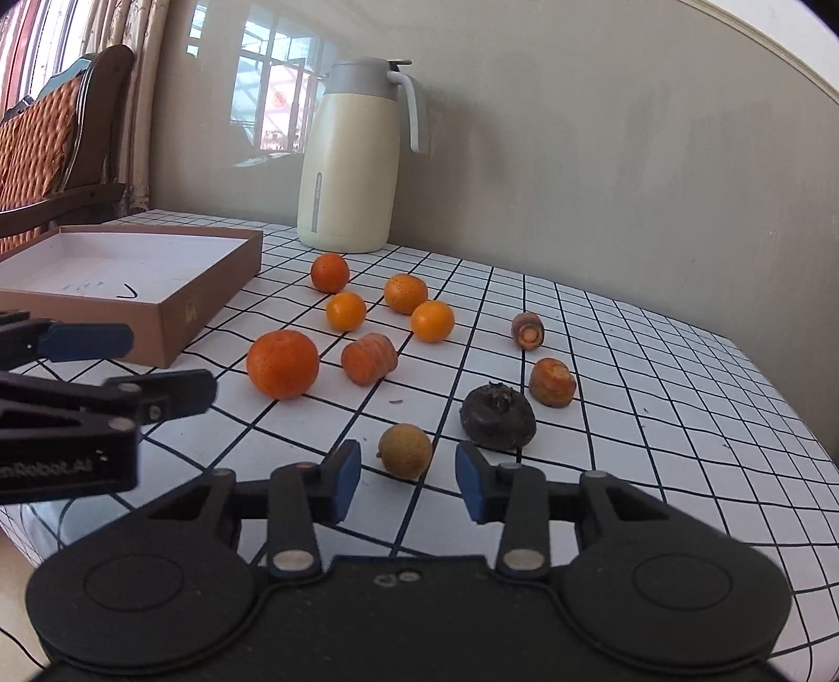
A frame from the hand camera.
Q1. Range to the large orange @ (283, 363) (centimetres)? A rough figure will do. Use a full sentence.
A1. The large orange @ (283, 363) appears at a camera distance of 21 cm.

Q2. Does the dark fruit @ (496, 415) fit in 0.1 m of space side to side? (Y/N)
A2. Y.

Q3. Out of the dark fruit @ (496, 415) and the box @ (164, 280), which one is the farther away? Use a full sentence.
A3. Ranking the dark fruit @ (496, 415) and the box @ (164, 280) by depth, the farther comes out as the box.

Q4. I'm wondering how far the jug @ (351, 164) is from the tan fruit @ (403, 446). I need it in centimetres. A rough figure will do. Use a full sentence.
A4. The distance separating the tan fruit @ (403, 446) and the jug @ (351, 164) is roughly 41 cm.

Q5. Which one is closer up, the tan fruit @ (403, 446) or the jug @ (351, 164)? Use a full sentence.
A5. Looking at the tan fruit @ (403, 446) and the jug @ (351, 164), the camera sits closer to the tan fruit.

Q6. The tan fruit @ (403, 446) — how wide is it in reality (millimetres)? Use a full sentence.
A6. The physical width of the tan fruit @ (403, 446) comes out to 25 mm.

